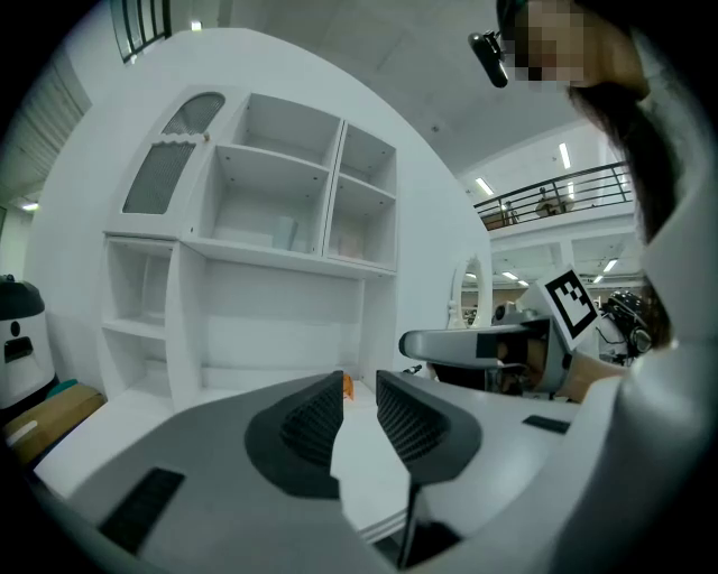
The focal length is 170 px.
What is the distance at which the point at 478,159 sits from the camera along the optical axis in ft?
10.713

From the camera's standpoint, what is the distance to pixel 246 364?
1.861 feet

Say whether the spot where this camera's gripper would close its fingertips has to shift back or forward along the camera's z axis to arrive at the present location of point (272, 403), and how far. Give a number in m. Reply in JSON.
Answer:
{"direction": "back", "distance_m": 0.048}

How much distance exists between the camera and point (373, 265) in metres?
0.577

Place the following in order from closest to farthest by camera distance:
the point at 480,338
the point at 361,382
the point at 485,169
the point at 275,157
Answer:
the point at 480,338 → the point at 275,157 → the point at 361,382 → the point at 485,169

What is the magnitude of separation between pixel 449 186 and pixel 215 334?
1948mm

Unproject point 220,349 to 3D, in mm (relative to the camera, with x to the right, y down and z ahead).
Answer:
(-537, 239, 525)

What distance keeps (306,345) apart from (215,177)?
0.738m

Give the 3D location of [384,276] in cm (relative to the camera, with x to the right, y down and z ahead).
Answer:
(9.7, -4.5, 66.5)

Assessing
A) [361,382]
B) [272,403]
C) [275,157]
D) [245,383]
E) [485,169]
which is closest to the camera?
[272,403]

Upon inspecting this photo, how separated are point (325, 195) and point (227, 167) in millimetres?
392

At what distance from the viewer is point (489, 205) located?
3.486 metres

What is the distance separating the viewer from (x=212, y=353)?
50.8cm

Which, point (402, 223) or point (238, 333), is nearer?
point (238, 333)

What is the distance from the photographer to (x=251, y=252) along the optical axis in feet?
1.404

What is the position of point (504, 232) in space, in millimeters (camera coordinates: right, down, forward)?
(3363, -1283, 3141)

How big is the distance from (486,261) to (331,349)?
1857 mm

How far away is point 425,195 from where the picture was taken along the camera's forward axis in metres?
1.124

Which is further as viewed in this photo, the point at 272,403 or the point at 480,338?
the point at 480,338

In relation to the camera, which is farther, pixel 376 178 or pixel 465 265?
pixel 465 265

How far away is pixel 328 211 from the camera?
505 millimetres

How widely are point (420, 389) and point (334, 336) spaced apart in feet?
2.321

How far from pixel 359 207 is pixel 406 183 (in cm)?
56.4

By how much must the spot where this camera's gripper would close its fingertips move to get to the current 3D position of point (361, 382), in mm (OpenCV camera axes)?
(2, 401, 634)

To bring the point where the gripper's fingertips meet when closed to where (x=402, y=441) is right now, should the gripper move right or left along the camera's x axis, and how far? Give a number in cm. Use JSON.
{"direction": "right", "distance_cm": 1.8}

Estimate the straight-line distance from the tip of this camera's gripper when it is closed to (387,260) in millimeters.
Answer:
581

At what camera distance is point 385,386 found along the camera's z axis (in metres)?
0.101
